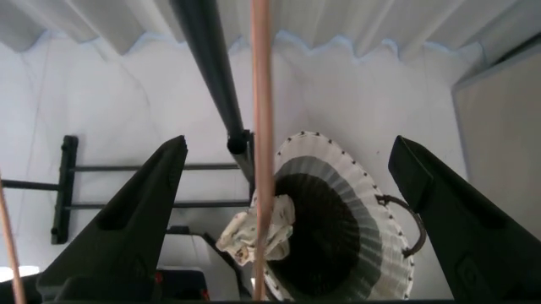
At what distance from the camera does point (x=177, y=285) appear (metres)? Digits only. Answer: 0.974
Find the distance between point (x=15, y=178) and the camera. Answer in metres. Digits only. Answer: 1.032
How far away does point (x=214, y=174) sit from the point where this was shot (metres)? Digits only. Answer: 1.061
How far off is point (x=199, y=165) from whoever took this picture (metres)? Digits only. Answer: 1.053
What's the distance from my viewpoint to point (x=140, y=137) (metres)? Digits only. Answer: 1.082
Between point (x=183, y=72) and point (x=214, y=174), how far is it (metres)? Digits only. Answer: 0.447
